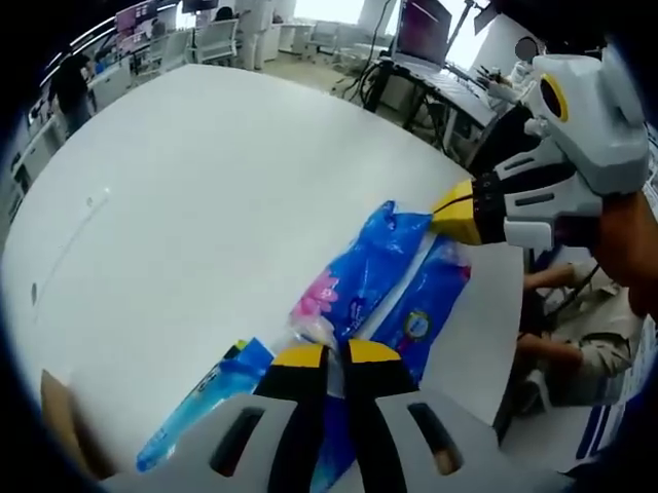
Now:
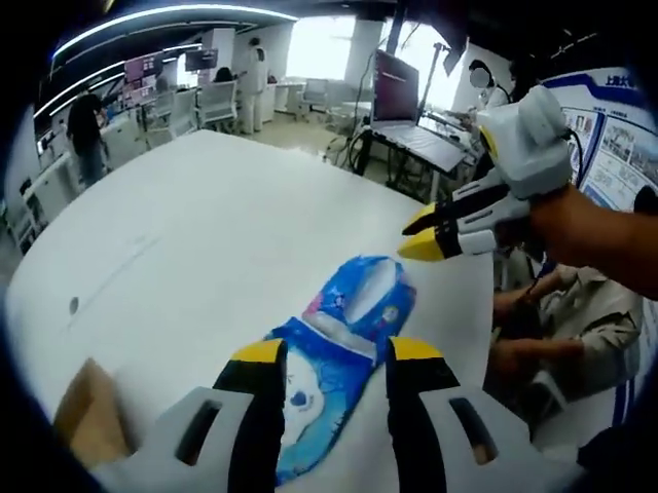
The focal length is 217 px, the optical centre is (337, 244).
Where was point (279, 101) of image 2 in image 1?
[284, 40]
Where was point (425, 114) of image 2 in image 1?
[446, 66]
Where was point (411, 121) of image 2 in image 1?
[436, 65]
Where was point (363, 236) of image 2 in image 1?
[375, 189]
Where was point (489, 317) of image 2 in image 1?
[516, 319]
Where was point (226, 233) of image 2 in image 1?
[185, 179]
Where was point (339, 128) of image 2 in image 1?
[348, 69]
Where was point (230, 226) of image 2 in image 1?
[192, 169]
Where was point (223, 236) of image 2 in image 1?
[180, 184]
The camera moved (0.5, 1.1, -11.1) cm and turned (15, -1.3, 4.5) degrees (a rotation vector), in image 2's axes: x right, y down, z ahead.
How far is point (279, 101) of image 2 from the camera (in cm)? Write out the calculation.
Same point in image 1: (284, 40)
Lens distortion: too large to triangulate
Depth by eye ~ 358.6 cm
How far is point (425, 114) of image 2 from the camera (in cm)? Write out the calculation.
Same point in image 1: (446, 66)
Lens distortion: too large to triangulate
Depth by eye ~ 122.2 cm
